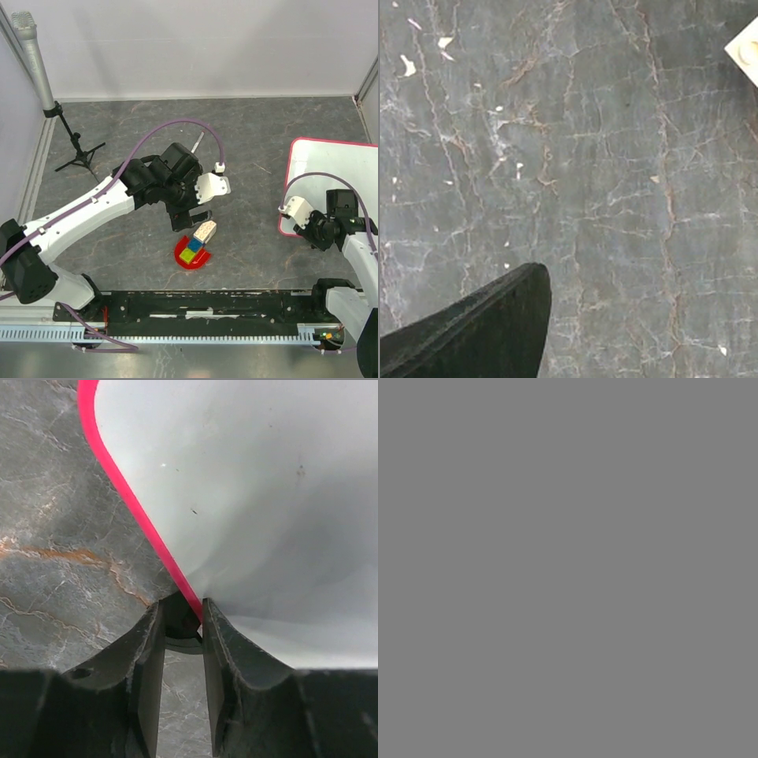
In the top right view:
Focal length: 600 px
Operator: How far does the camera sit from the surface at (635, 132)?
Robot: 31.0 centimetres
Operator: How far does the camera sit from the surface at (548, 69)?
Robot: 31.7 centimetres
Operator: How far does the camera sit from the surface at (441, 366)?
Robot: 10.0 centimetres
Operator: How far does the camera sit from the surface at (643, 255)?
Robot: 32.9 centimetres
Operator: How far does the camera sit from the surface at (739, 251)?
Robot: 30.8 centimetres
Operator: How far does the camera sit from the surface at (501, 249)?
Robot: 35.9 centimetres
